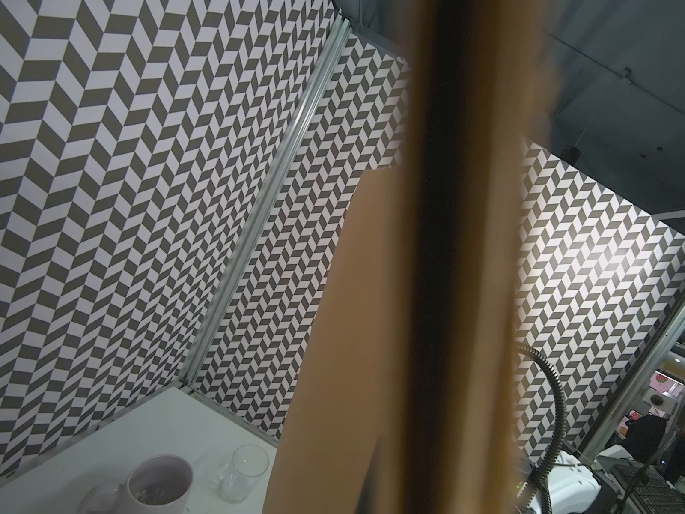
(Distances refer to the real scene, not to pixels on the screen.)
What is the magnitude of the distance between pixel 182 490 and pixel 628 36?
3.167m

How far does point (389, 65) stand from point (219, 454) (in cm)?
91.7

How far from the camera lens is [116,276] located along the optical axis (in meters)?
0.509

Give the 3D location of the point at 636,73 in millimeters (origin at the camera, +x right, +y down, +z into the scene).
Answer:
(2174, -1289, 1936)

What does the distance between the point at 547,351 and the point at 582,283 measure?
6.94 inches

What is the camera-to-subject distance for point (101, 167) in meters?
0.419

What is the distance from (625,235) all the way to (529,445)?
546 mm

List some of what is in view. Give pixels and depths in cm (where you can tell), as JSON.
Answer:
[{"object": "file bag", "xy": [346, 356]}, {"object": "cup", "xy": [158, 482], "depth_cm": 51.8}]

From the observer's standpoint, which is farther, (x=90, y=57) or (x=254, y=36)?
(x=254, y=36)

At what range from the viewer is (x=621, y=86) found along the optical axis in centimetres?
206.2

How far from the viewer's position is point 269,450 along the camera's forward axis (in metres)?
0.702

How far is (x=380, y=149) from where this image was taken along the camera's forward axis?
71.1cm

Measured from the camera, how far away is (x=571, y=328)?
2.054 feet

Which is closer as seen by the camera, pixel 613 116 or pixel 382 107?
pixel 382 107

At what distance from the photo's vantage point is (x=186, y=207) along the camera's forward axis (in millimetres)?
569

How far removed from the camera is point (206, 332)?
797 mm

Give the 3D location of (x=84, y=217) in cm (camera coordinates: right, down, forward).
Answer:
(-33.1, -4.6, 42.9)

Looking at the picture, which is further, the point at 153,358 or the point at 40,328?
the point at 153,358
